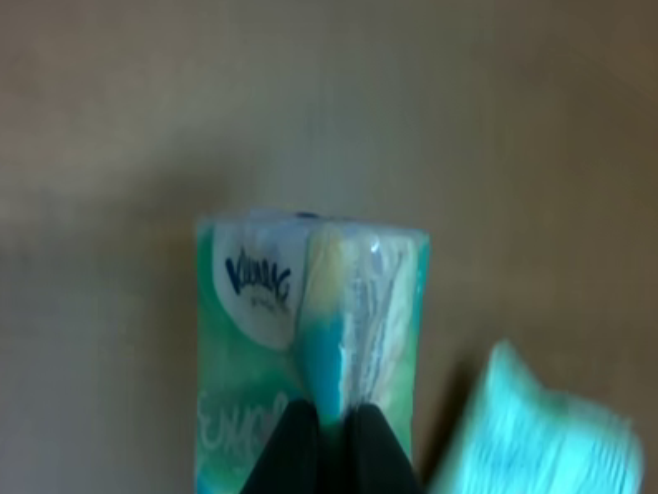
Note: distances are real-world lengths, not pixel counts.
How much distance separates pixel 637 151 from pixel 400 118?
11.1cm

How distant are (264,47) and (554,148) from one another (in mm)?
124

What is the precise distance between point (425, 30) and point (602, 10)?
8.5cm

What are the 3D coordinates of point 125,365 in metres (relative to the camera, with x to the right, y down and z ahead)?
(-0.067, 0.039, 0.183)

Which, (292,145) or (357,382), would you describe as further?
(292,145)

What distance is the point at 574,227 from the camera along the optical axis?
22.1 cm

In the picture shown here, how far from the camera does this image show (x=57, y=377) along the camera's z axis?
0.178 metres

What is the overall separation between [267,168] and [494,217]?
9.2cm

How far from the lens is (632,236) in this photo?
0.227 m

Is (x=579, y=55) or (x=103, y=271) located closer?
(x=103, y=271)

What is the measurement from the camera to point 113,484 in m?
0.182

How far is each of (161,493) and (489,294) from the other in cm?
13.9

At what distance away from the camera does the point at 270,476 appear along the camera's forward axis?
68mm

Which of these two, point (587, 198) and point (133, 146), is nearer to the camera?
point (133, 146)

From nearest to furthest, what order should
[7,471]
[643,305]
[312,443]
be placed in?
[312,443] → [7,471] → [643,305]

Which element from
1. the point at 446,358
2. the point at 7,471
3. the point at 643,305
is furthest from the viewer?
the point at 643,305

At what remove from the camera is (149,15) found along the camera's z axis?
18.4 cm

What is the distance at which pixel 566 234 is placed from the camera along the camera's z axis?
220mm

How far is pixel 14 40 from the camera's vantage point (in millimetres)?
175

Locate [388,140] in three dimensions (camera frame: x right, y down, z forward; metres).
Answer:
(0.023, -0.041, 0.203)

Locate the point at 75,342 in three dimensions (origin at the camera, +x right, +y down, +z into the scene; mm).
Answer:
(-82, 31, 179)

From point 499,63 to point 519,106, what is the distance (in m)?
0.019

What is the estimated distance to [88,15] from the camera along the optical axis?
18.0cm
